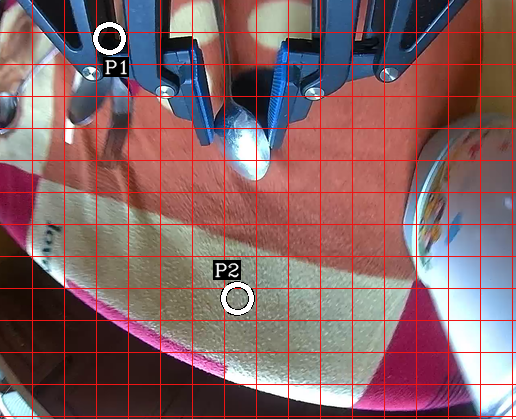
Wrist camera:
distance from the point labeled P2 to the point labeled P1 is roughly 0.149m
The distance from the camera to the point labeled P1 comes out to 0.058m.
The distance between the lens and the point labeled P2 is 0.148m.
